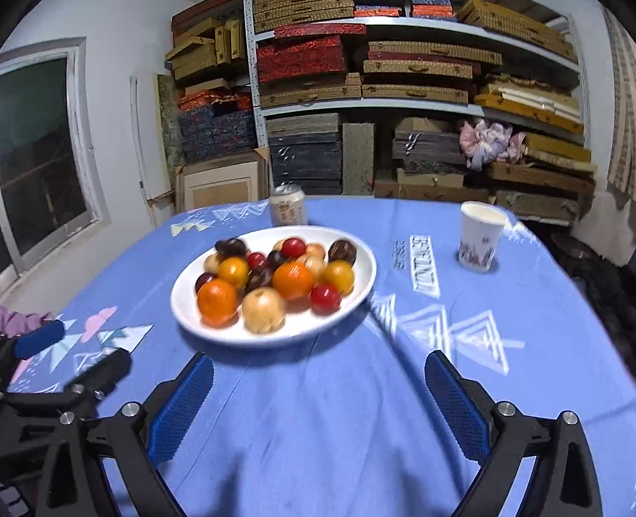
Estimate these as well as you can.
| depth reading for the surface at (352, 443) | 15.7 cm |
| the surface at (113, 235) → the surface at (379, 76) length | 160.2 cm |
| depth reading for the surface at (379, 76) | 105.5 cm |
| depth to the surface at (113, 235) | 111.7 cm |
